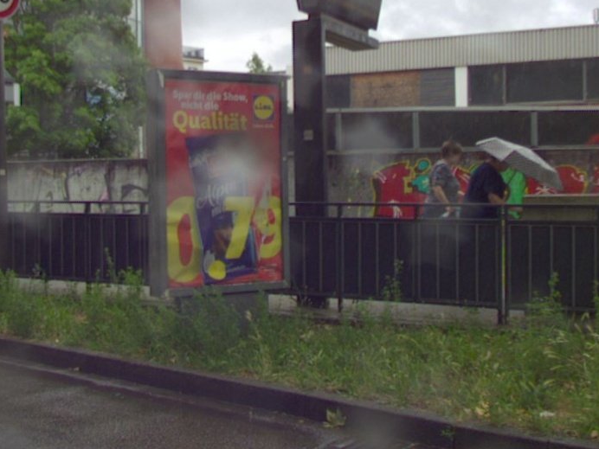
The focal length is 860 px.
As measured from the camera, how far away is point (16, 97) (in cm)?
1133

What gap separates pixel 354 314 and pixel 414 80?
17.7m

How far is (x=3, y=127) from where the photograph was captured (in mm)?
29810

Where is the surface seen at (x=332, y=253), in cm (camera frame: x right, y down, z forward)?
(28, 26, 800)

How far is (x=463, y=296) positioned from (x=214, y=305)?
2.20 metres

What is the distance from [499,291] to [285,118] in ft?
7.46

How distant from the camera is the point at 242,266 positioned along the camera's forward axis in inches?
295

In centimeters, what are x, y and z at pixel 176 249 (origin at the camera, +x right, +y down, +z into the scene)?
(-103, 20, 708)

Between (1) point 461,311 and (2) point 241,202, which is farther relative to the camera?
(1) point 461,311

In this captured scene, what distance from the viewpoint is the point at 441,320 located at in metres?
7.30

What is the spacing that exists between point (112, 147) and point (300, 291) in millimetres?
25942

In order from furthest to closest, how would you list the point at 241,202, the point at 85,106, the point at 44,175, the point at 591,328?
1. the point at 85,106
2. the point at 44,175
3. the point at 241,202
4. the point at 591,328

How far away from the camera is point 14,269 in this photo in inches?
370

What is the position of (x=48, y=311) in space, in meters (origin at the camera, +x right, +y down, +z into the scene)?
(-2.34, 0.79, 7.86)

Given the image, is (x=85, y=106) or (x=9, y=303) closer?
(x=9, y=303)

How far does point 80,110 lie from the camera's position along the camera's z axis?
34.2m

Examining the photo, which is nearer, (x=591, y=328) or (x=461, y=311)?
(x=591, y=328)

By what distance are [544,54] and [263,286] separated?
17392mm

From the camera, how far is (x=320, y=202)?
8.05m

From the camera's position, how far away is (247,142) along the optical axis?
294 inches

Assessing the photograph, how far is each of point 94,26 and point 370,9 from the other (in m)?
24.2

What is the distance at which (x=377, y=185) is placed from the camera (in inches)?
694

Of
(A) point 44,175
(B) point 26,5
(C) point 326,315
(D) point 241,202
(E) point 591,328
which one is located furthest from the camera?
(A) point 44,175
